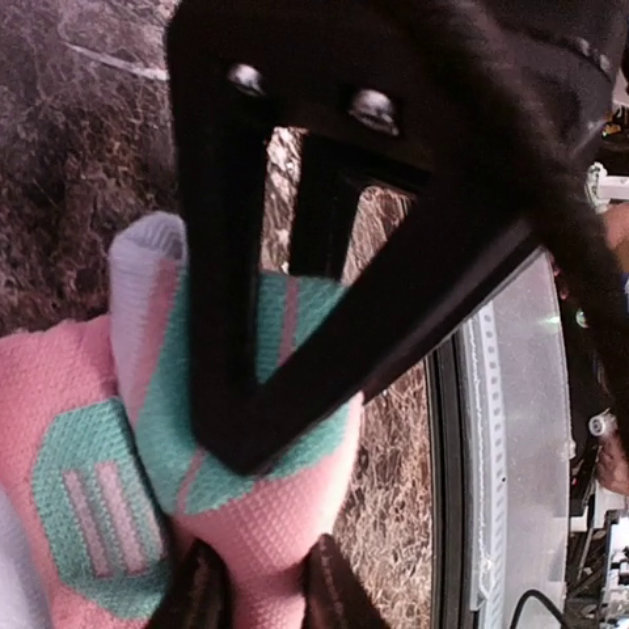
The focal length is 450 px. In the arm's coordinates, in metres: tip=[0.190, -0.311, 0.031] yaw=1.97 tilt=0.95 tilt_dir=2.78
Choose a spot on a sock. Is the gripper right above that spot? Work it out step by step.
Sock: at (262, 523)
Spot straight below the gripper: (202, 535)
Gap right in the picture ~ -0.013 m, ignoring height (the point only appears right of the landing spot because of the viewpoint)
Gap up in the picture ~ 0.012 m
Picture right, in the arm's axes = (cos(yaw), sin(yaw)) = (cos(1.97), sin(1.97)) = (-0.389, 0.921)
Picture up, in the arm's axes = (-sin(yaw), cos(yaw)) = (-0.921, -0.389)
Move = gap right * picture right + gap up * picture up = -0.013 * (-0.389, 0.921) + 0.012 * (-0.921, -0.389) = (-0.006, -0.017) m
New position = tip + move = (0.190, -0.311) + (-0.006, -0.017) = (0.184, -0.328) m
Distance to move = sqrt((-0.006)**2 + (-0.017)**2) = 0.018 m
Lined up (within 0.02 m)? 0.018 < 0.02, so yes
